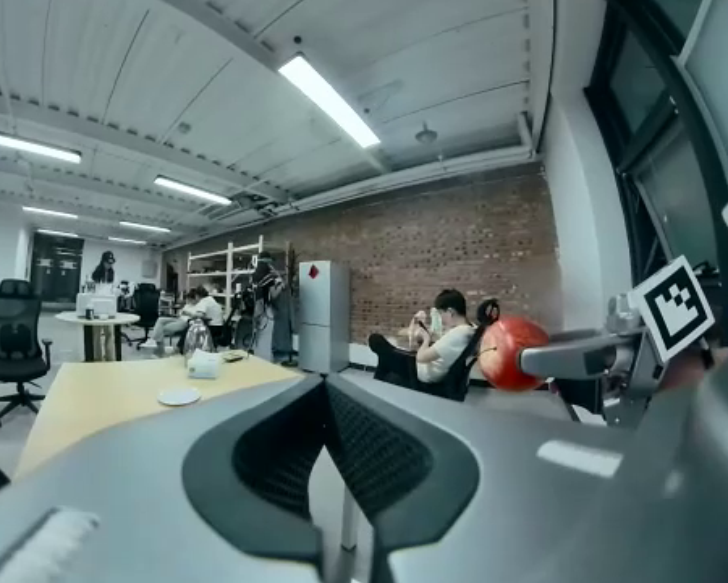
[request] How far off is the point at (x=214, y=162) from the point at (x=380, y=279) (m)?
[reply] 2.83 m
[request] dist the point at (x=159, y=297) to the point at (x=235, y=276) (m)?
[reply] 1.58 m
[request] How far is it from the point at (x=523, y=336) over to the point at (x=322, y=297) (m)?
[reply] 2.95 m
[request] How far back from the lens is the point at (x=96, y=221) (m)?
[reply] 3.14 m
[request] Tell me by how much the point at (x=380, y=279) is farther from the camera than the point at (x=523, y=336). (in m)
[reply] 3.15 m
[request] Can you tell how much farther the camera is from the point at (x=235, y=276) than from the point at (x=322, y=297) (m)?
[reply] 1.07 m
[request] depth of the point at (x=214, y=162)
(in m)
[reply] 2.62 m
